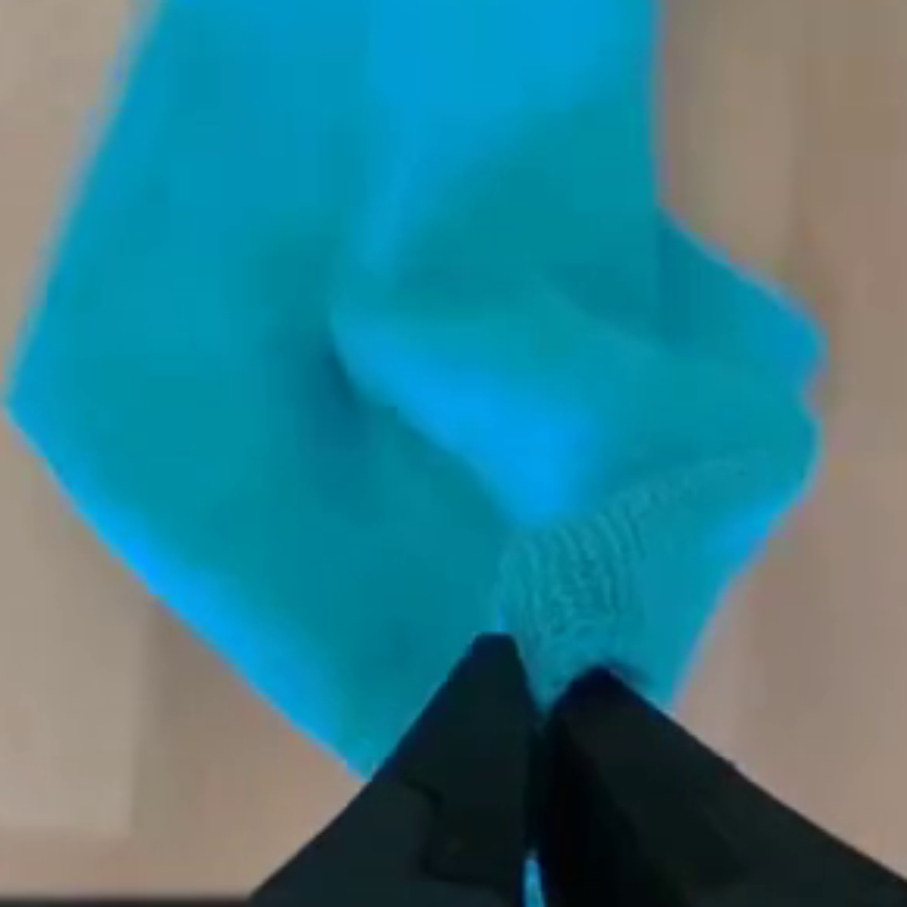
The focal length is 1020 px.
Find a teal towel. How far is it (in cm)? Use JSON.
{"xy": [408, 408], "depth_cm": 21.6}
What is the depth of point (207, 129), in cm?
23.7
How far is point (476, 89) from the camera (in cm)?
23.2
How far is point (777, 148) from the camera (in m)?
0.24
